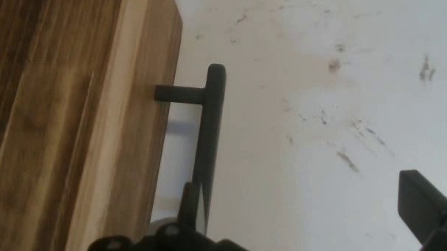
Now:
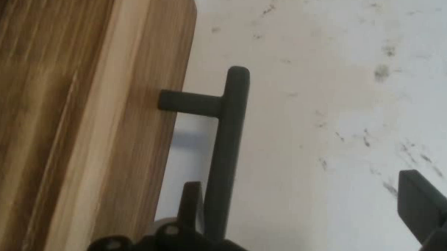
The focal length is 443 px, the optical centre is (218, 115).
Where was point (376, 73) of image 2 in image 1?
[330, 65]
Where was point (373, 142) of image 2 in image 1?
[329, 121]
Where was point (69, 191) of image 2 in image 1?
[92, 159]
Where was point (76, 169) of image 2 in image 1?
[96, 142]
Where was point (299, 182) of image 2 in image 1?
[271, 156]
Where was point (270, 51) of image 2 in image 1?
[244, 52]
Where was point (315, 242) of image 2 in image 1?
[285, 202]
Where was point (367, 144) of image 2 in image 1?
[325, 123]
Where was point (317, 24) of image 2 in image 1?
[282, 28]
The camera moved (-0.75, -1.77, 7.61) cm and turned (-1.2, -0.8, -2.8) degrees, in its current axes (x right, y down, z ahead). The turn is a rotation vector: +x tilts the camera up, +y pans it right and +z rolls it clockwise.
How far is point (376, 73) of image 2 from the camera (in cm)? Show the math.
Same point in image 1: (330, 65)
Lens distortion: small
Without the rotation = (330, 65) rotated by (1.2, 0.8, 2.8) degrees = (339, 61)
Parallax in x = 339 - 376 = -37 px
Pixels from centre = 339 - 218 = 121 px
Depth = (focal length * move right - pixels from centre * move ahead) / parallax = (443 * (-0.75) - 121 * 7.61) / (-37) = (-332.25 - 920.81) / (-37) = -1253.06 / (-37) = 33.9 cm
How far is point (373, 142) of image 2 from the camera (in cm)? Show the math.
Same point in image 1: (329, 121)
Lens distortion: small
Without the rotation = (329, 121) rotated by (1.2, 0.8, 2.8) degrees = (335, 117)
Parallax in x = 335 - 373 = -38 px
Pixels from centre = 335 - 218 = 117 px
Depth = (focal length * move right - pixels from centre * move ahead) / parallax = (443 * (-0.75) - 117 * 7.61) / (-38) = (-332.25 - 890.37) / (-38) = -1222.62 / (-38) = 32.2 cm
